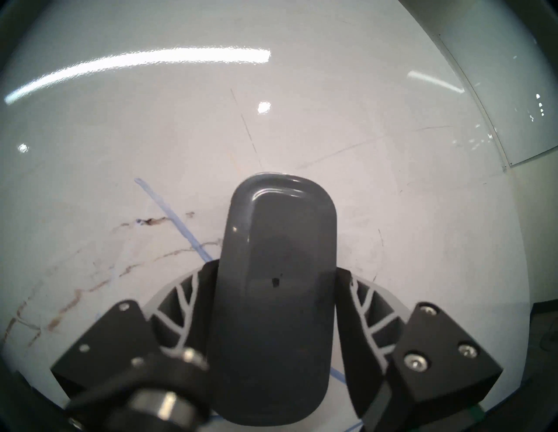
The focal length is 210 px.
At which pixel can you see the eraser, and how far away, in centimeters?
(276, 240), 10.1 centimeters

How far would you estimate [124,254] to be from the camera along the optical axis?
0.334ft

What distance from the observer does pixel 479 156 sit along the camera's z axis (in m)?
0.284

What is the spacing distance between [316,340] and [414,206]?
0.160m

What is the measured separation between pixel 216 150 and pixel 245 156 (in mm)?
19

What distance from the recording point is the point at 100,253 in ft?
0.319

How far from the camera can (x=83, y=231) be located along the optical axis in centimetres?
9.6

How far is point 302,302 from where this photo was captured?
0.097 m

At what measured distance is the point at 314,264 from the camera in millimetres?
102

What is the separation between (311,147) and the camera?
161mm

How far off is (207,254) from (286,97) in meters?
0.134

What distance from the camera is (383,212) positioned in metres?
0.173

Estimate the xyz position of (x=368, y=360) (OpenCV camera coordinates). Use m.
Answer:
(0.029, 0.047, 0.062)

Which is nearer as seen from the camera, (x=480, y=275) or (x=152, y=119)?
(x=152, y=119)

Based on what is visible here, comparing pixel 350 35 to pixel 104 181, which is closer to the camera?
pixel 104 181

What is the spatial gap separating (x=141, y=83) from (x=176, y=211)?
3.67 inches

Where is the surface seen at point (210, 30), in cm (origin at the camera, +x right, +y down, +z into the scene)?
(-5.7, -15.6, 15.5)

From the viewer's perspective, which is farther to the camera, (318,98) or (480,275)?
(480,275)
